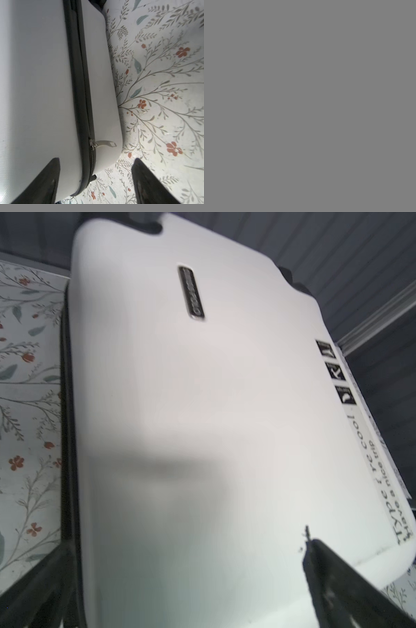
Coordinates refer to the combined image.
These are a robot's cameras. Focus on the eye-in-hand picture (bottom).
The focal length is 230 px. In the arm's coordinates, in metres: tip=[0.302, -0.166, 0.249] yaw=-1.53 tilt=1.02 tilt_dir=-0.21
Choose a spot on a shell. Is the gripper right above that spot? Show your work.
Shell: pixel (198, 428)
Going straight down, the gripper lands at: (163, 556)
Offset right in the image ≈ 0.018 m
Offset up in the image ≈ 0.067 m
Image right, in the arm's axes = (cos(yaw), sin(yaw)) = (cos(-1.53), sin(-1.53)) = (0.041, -0.999)
Image up, in the arm's axes = (-sin(yaw), cos(yaw)) = (0.999, 0.041)
Move = offset right · image right + offset up · image up = 0.018 · (0.041, -0.999) + 0.067 · (0.999, 0.041) = (0.068, -0.015) m
New position = tip + move = (0.302, -0.166) + (0.068, -0.015) = (0.370, -0.181) m
Length of the move = √(0.068² + (-0.015)²) = 0.070 m
Lined up (within 0.02 m)? 0.070 ≥ 0.02, so no
